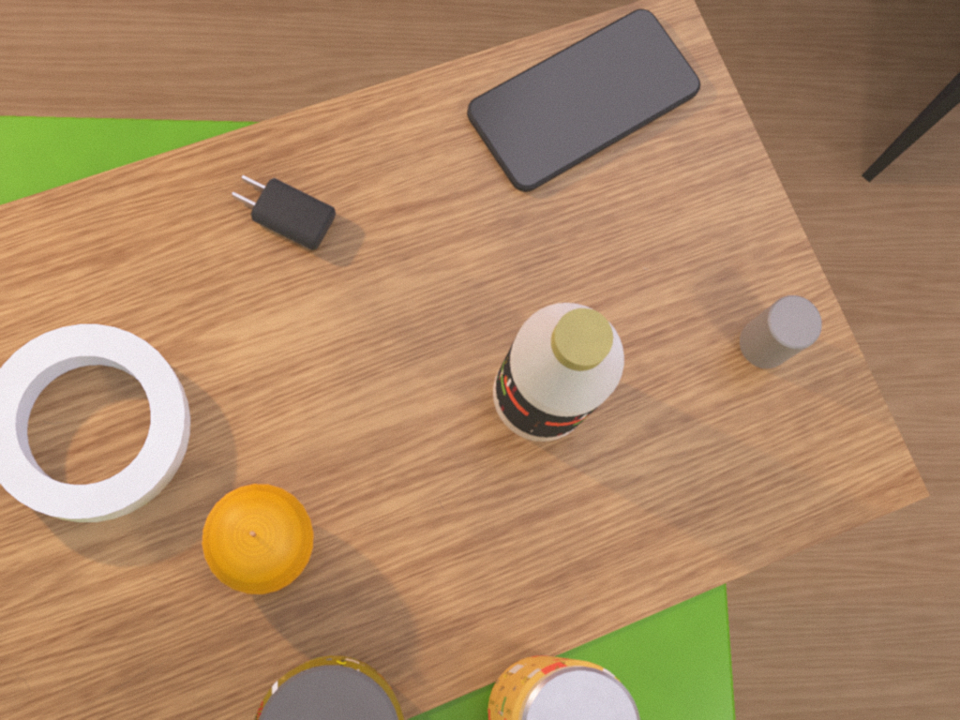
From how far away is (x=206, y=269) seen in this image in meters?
0.707

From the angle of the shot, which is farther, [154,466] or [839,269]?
[839,269]

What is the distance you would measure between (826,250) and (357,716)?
1093 mm

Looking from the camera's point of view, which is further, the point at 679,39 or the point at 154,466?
the point at 679,39

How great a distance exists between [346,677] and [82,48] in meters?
1.119

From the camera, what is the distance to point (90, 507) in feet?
2.110

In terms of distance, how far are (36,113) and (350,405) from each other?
3.015 ft

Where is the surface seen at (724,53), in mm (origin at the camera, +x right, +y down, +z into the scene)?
(328, -412, 1527)

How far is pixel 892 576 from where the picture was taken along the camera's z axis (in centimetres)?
138.4

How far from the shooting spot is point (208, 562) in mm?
630

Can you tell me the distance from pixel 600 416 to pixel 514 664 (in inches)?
6.29

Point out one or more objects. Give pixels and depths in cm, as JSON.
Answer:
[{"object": "bottle", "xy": [558, 371], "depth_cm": 58.9}, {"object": "phone", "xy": [582, 99], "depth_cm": 75.0}]

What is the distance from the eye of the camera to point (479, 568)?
0.681 meters

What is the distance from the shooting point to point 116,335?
0.667 metres

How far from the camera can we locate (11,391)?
2.144 ft

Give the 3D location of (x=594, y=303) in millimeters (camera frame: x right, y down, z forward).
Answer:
(74, -36, 727)

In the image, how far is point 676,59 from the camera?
0.764 metres

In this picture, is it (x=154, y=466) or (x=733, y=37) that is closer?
(x=154, y=466)
